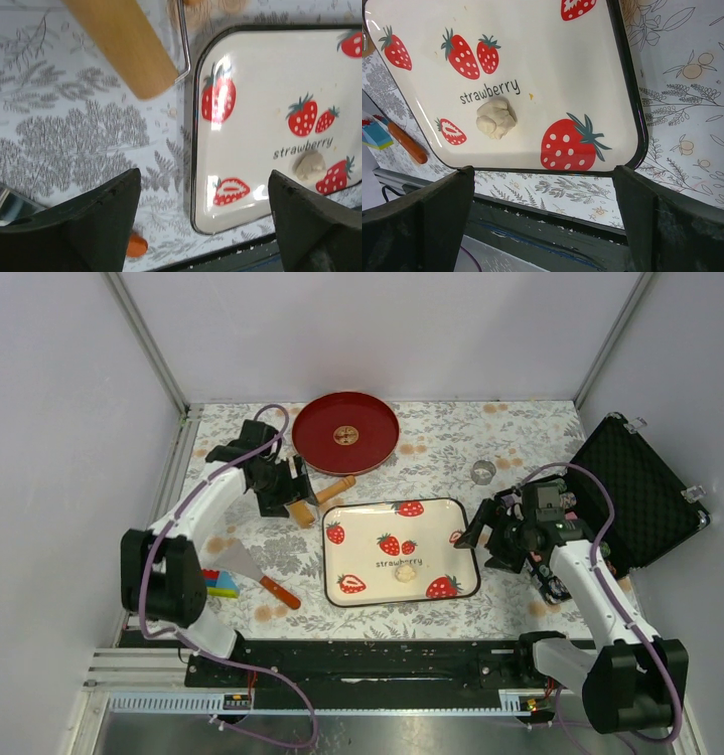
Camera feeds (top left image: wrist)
Approach-axis distance from fingertips to the wooden rolling pin @ x=122, y=40, please. Answer in millimeters. Reply in plain English.
Answer:
77 millimeters from the fingertips.
From the wrist camera, does the wooden rolling pin @ x=122, y=40 show up left or right of the gripper? Reply in plain English.
Answer:
My answer: left.
